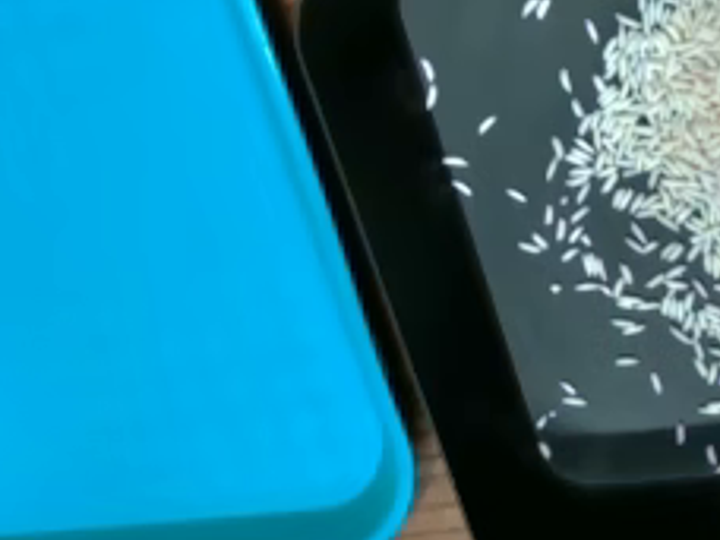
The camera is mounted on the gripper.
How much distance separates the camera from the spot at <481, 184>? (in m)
Somewhere near 0.278 m.

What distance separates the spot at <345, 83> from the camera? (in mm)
255 mm, roughly.

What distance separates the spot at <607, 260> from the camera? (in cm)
Depth: 27.4 cm.

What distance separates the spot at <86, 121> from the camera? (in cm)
Somewhere near 31.9 cm.

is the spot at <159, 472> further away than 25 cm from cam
Yes

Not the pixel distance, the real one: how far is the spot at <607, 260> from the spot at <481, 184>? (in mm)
Estimated: 40 mm.

